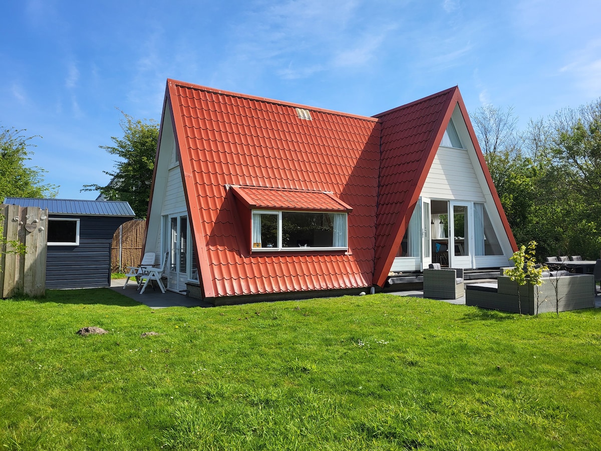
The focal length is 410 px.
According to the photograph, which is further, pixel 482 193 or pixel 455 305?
pixel 482 193

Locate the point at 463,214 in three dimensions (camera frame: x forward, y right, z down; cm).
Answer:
(1404, 552, -38)

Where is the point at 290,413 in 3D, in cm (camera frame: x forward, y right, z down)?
(356, -9, 161)

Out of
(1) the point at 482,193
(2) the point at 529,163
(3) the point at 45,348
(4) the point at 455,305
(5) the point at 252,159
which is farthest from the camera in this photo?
(2) the point at 529,163

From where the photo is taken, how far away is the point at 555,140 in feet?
68.6

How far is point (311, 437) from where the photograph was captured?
3162 mm

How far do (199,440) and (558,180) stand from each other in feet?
70.0

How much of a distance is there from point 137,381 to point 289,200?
22.7 ft

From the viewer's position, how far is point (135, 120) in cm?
2709

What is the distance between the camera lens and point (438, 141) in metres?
12.5

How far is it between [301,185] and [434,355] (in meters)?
7.36

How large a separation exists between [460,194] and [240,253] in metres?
7.85

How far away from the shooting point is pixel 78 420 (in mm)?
3404

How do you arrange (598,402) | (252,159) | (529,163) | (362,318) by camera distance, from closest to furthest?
1. (598,402)
2. (362,318)
3. (252,159)
4. (529,163)

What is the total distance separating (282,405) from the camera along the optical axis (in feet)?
12.2

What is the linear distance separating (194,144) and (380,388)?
845 centimetres

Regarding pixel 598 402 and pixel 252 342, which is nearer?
pixel 598 402

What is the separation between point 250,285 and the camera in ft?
31.9

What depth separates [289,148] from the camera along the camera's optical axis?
40.7ft

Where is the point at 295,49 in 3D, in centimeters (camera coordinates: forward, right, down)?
(1160, -13, -491)

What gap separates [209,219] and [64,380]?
6048mm

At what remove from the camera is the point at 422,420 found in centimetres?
342
